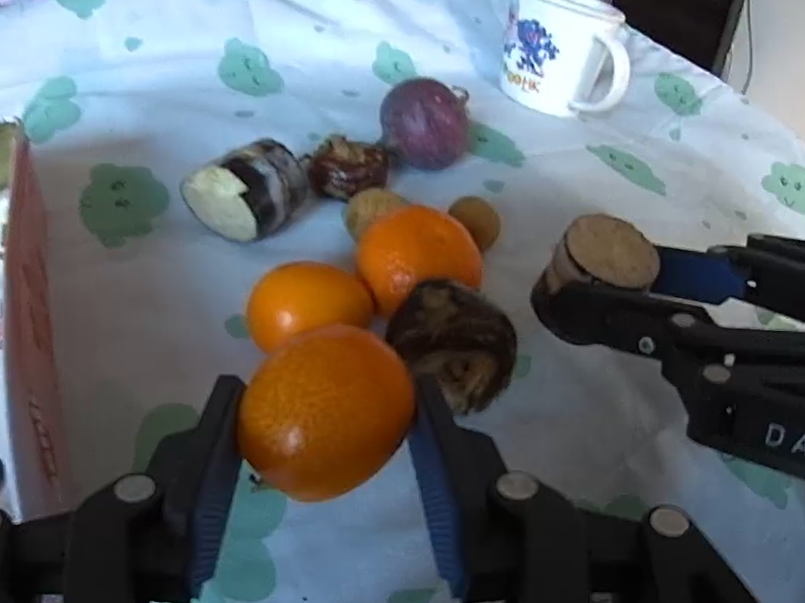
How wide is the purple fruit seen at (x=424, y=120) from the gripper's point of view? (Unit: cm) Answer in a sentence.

It measures about 4.6cm.

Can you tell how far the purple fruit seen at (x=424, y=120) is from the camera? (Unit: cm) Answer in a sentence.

The depth is 25.4cm.

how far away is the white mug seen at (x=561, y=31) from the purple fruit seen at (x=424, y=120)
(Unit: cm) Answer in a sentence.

My estimate is 17.4cm.

